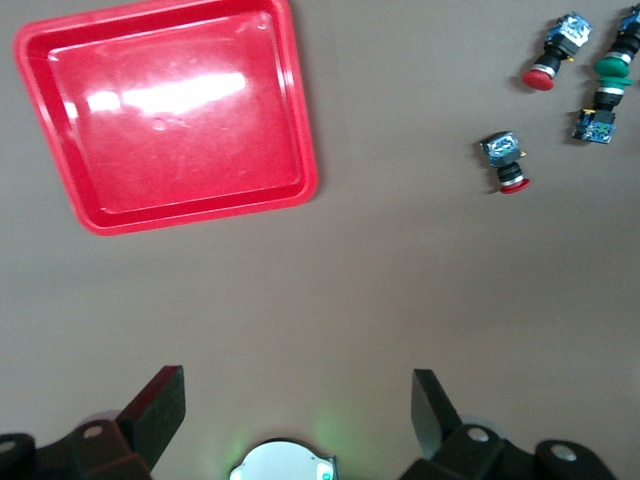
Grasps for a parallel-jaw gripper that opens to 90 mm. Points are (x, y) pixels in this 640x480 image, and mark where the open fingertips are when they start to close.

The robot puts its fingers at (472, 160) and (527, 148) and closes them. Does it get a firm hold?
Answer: Yes

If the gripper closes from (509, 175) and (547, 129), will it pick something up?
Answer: No

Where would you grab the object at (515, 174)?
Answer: [[477, 170], [527, 147]]

